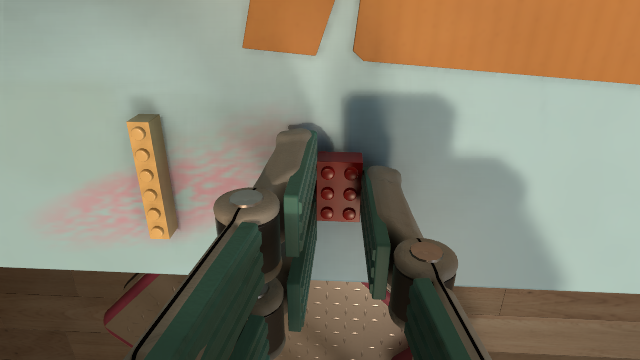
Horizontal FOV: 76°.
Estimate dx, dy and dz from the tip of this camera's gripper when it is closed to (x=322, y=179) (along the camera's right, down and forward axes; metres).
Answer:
(-0.005, -0.011, 0.010)

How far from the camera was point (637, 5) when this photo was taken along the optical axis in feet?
0.402

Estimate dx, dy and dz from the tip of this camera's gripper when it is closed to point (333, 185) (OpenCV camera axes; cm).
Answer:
(-0.1, -0.9, 1.1)

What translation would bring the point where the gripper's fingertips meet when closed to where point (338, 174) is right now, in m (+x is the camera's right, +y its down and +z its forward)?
(0.001, -0.013, 0.009)

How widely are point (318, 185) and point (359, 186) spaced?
1.4 cm

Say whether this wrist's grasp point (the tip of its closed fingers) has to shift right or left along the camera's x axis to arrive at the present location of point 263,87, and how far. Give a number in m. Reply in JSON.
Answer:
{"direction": "left", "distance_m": 0.025}

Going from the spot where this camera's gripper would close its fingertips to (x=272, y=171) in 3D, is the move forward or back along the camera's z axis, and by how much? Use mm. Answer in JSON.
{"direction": "back", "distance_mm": 24}

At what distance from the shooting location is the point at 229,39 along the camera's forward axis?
0.135 meters

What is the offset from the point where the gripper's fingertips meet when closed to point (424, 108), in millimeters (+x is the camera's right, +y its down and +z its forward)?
(30, -35, 9)

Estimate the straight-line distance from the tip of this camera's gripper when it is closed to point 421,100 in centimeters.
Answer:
4.8

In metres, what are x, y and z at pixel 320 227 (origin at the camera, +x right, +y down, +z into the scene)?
(0.000, 0.019, 0.165)

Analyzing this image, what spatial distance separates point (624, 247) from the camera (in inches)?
6.34

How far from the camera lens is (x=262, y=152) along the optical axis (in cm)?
15.1

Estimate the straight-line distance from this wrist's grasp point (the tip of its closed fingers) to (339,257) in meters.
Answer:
0.044

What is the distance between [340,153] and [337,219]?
0.024m

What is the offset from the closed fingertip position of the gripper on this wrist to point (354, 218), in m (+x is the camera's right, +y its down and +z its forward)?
(0.007, 0.003, 0.017)

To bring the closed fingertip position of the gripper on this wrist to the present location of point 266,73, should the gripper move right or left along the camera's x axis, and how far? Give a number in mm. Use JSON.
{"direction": "left", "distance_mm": 24}

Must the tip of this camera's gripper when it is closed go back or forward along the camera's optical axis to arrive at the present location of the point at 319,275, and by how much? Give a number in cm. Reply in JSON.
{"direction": "forward", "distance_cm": 4.3}

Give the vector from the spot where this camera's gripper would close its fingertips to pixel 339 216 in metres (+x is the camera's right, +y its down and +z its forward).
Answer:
(0.001, 0.003, 0.017)

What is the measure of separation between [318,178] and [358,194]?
0.050ft
